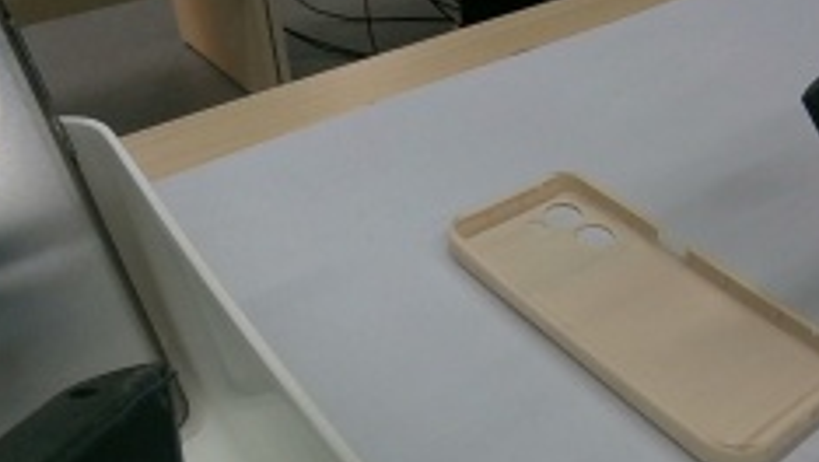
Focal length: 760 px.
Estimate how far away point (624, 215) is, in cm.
35.7
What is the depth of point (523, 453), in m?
0.263
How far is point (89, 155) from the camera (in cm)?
24.2
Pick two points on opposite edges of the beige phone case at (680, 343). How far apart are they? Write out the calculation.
Physical size: about 17.2 cm
Edges: (477, 213), (810, 426)
Apparent size = sqrt((810 - 477)^2 + (426 - 213)^2) = 395 px
